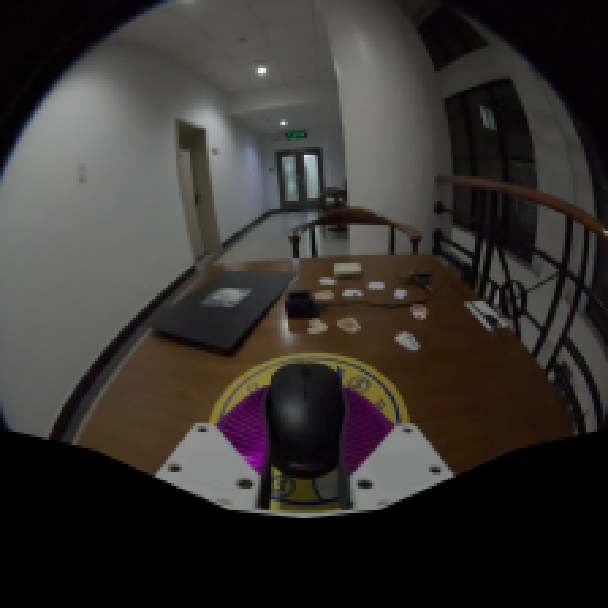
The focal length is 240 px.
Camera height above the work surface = 22.7 centimeters
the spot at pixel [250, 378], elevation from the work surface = 0.0 centimeters
